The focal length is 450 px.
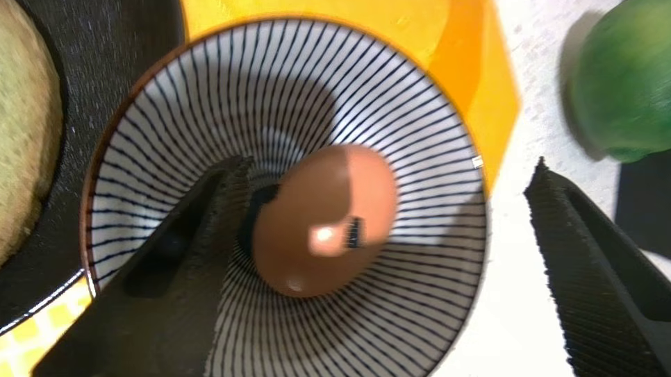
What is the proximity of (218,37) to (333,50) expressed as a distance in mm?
35

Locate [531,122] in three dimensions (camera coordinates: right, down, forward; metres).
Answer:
(0.101, -0.034, 0.229)

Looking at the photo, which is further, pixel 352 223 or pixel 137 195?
pixel 352 223

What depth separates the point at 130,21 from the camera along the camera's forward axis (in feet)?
0.47

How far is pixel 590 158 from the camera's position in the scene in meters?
0.24

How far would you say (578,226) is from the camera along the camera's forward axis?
0.09 metres

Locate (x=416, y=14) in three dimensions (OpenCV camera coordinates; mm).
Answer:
(38, -81, 209)

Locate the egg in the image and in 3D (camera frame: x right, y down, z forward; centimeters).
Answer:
(324, 220), at (-0.3, 1.0, 13.6)

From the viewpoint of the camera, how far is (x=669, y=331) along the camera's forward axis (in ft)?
0.23

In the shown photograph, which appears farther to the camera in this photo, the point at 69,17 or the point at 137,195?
the point at 69,17

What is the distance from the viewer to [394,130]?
0.15 metres

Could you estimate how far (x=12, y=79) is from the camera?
124 mm

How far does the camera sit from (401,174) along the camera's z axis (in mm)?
151

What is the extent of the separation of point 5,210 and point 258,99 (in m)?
0.07

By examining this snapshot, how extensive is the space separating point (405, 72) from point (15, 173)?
0.370ft

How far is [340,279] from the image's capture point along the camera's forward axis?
0.14m

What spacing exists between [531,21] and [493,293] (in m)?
0.14

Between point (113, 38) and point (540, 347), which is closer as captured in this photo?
point (113, 38)
